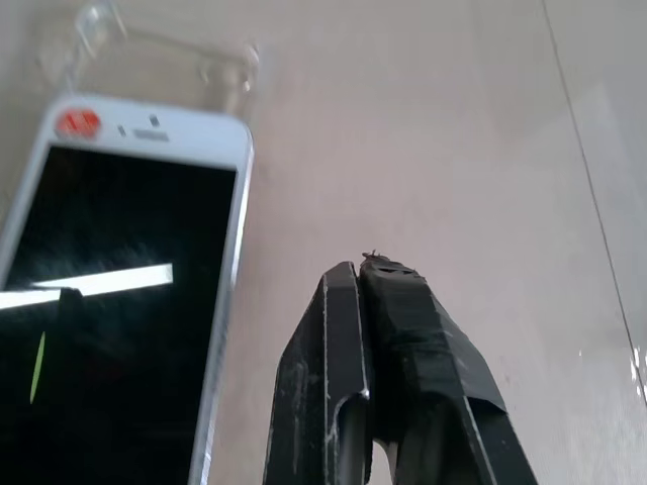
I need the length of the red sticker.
around 0.012m

